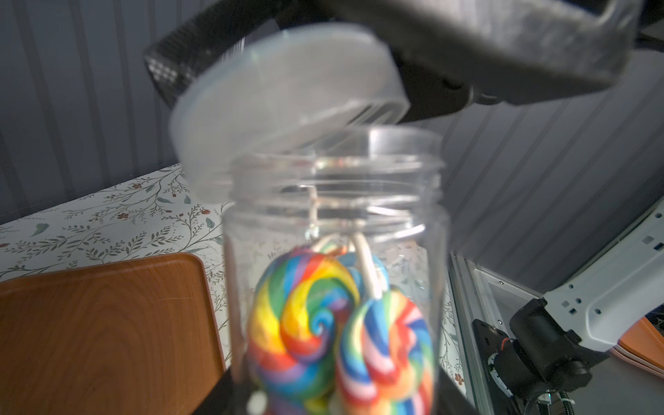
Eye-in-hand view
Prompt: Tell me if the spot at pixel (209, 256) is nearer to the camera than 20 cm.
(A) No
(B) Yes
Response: A

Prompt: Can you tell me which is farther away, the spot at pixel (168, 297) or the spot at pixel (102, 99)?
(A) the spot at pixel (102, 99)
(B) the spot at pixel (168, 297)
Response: A

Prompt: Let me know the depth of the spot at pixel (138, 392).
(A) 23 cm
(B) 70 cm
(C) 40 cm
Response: A

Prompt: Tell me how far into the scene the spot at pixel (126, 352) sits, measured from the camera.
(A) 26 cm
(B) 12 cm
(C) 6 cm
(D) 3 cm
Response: A

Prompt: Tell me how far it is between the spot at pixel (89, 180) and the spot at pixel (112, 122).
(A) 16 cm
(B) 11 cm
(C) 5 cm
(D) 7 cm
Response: B

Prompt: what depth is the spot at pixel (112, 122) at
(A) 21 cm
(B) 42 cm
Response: B

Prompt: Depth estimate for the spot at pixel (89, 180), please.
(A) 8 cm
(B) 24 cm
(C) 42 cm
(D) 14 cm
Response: C

